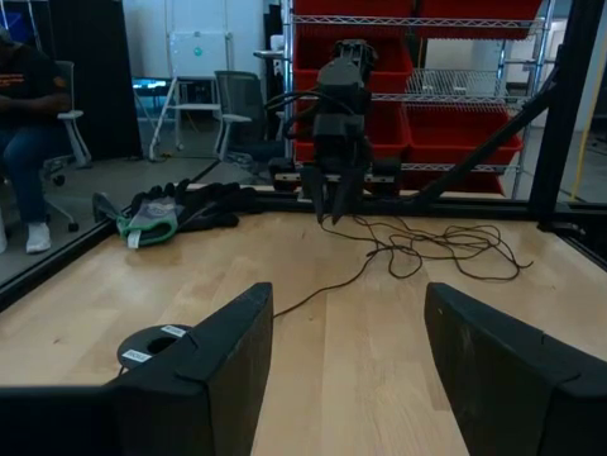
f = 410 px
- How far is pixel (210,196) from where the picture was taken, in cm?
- 72.9 centimetres
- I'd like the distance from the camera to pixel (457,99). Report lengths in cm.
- 186.5 centimetres
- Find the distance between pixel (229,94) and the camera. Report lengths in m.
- 3.017 metres
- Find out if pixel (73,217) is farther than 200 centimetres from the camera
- yes
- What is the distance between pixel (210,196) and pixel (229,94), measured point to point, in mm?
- 2494 millimetres
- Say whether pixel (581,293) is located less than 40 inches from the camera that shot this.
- yes
